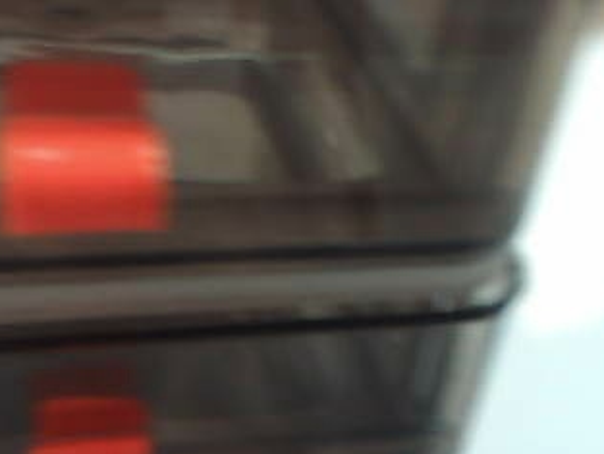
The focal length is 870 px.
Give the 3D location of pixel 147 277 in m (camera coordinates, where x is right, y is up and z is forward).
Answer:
(-0.020, -0.006, 0.113)

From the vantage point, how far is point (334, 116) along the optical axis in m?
0.105

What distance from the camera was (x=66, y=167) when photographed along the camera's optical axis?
0.085m

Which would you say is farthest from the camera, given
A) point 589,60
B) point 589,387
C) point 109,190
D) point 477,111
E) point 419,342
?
point 589,60

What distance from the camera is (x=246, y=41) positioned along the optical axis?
0.097m

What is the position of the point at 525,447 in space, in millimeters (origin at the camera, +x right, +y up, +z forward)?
(60, -59, 238)

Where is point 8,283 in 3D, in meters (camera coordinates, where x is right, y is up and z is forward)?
(-0.036, -0.007, 0.109)

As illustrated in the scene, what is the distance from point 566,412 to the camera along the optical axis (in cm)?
24.9

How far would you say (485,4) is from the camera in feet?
0.324

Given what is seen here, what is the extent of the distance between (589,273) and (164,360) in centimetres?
21.6

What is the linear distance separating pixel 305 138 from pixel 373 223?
0.017m

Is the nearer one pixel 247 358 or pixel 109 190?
pixel 109 190

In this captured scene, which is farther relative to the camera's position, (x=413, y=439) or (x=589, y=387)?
(x=589, y=387)

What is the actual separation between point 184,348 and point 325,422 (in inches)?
1.10

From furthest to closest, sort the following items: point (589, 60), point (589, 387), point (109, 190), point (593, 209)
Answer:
point (589, 60)
point (593, 209)
point (589, 387)
point (109, 190)

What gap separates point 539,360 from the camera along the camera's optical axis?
266mm

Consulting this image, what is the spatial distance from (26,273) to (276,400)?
0.044 meters

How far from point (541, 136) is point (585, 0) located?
1.9 cm

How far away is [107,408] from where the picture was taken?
12.6 cm

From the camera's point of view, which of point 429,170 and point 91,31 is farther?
point 429,170

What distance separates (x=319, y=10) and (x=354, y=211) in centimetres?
2.9

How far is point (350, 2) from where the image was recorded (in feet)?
0.314

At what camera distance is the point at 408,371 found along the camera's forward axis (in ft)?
0.440
